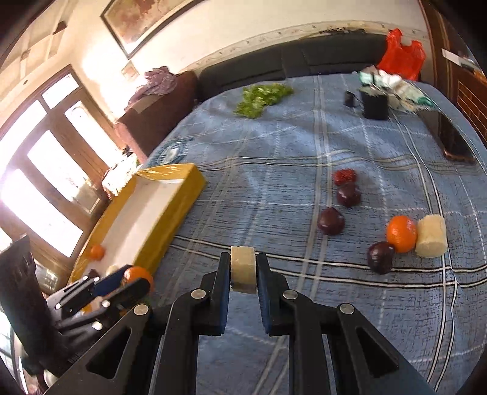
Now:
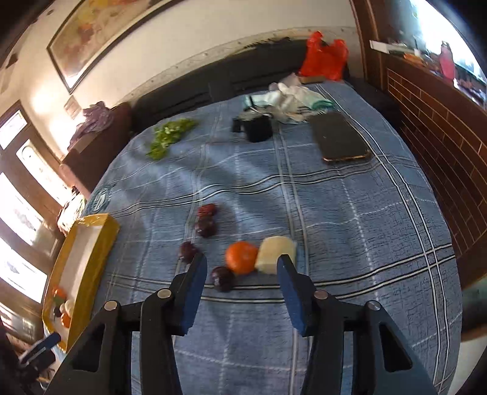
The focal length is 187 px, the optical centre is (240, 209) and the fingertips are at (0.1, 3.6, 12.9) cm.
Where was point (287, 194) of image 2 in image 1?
[423, 177]
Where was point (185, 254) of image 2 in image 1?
[330, 222]
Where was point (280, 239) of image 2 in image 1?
[440, 219]
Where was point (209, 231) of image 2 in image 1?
[352, 200]
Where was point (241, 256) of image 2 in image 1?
[407, 232]
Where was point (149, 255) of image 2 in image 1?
[260, 220]
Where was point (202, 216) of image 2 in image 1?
[341, 181]
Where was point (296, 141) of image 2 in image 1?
[415, 129]
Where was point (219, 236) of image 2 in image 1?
[363, 208]
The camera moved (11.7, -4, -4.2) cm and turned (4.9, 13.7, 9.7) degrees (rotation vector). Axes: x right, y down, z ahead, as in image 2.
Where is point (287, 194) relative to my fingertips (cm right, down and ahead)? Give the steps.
In image 1: (423, 177)
Lens distortion: too large to triangulate
Depth ≈ 24.1 cm
Right of the camera ≈ 6.2 cm
Down from the camera ≈ -2.0 cm
Offset = (right, down, depth) − fingertips = (6.2, -2.0, 24.1) − (0.1, 3.6, 12.9) = (6.1, -5.6, 11.2) cm
Between the fingers? no
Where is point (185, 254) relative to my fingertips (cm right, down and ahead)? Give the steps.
In image 1: (330, 222)
Lens distortion: too large to triangulate
Depth ≈ 22.2 cm
Right of the camera ≈ -6.8 cm
Down from the camera ≈ 5.6 cm
Offset = (right, down, depth) − fingertips = (-6.8, 5.6, 22.2) − (0.1, 3.6, 12.9) = (-6.9, 2.0, 9.3) cm
Between the fingers? no
